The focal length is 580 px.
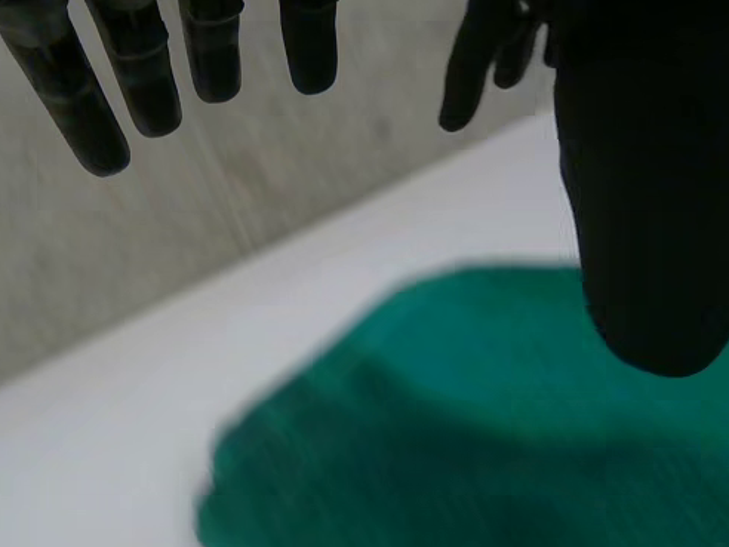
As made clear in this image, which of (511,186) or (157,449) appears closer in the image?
(157,449)

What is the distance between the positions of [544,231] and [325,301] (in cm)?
17.7

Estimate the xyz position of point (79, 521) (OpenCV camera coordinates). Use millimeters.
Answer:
(-162, 141, 315)

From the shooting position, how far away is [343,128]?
708 millimetres

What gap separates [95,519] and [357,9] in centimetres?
60.5

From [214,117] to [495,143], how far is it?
35.9 cm

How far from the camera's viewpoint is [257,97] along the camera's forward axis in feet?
2.158

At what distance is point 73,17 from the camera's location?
0.566 meters

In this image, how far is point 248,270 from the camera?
646 mm

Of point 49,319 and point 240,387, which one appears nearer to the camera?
point 240,387

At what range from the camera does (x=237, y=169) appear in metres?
0.662

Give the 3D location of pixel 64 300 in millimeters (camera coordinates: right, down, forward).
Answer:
(-324, 29, 605)

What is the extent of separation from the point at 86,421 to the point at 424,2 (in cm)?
60.7

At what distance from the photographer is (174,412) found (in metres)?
0.396

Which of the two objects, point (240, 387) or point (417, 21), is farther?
point (417, 21)

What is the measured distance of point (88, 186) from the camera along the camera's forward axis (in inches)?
23.51

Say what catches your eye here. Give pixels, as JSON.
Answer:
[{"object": "towel", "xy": [514, 476]}]

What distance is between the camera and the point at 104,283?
620 millimetres
